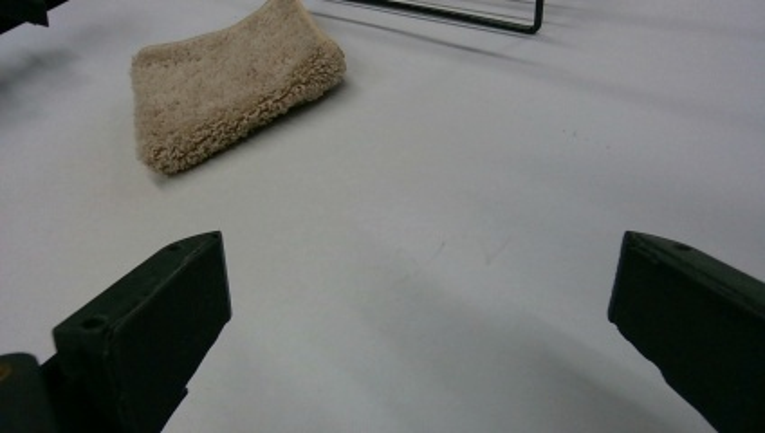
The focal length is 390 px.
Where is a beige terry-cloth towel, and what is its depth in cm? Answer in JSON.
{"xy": [221, 80], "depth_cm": 24.5}
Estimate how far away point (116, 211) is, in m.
0.21
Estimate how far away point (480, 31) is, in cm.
24.2
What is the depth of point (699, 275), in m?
0.07
